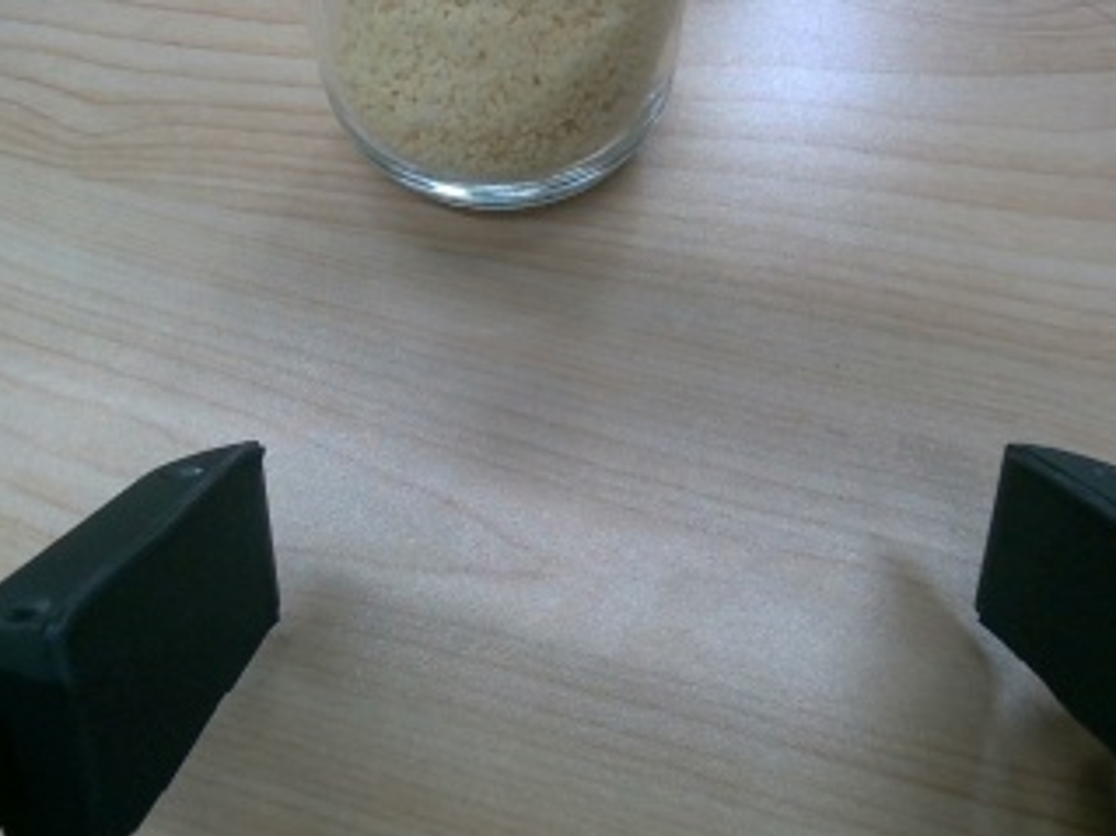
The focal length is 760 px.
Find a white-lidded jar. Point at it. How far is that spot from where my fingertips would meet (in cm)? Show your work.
Where the fingertips would meet: at (622, 463), depth ≈ 11.2 cm
White-lidded jar: at (498, 96), depth ≈ 10.8 cm
Ahead = object depth - fingertip depth = 10.8 - 11.2 = -0.4 cm
Right of the fingertips ≈ -1.8 cm
Down from the fingertips ≈ -5.3 cm
Straight-line distance = √(ahead² + right² + down²) = √((-0.4)² + (-1.8)² + (-5.3)²) = 5.6 cm
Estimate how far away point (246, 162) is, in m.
0.14
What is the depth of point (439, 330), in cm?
12.2
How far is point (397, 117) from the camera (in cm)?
11.4
